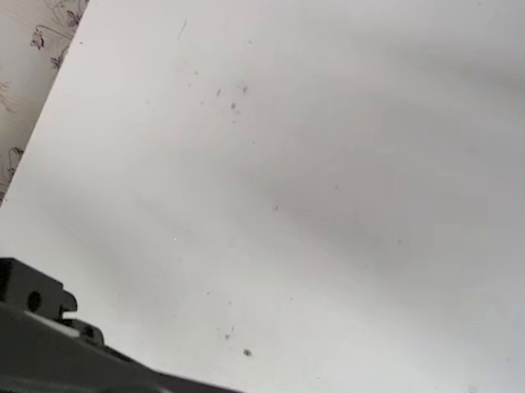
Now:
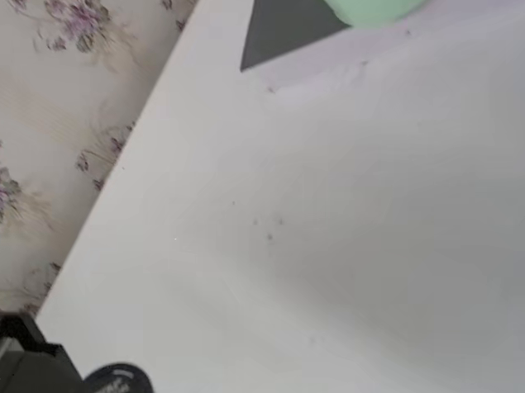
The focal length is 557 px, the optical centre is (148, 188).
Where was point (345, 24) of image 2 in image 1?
out of view
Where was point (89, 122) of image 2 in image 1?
out of view
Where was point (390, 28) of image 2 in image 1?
out of view
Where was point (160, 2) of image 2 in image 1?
out of view
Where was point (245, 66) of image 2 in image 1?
out of view
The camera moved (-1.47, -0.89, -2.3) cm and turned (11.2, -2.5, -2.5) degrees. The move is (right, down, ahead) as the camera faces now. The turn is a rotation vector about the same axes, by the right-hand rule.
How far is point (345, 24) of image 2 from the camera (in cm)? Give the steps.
Match in image 1: out of view, so can't triangulate
Depth ≈ 43.4 cm
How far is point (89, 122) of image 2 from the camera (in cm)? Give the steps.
Match in image 1: out of view, so can't triangulate
Depth ≈ 73.0 cm
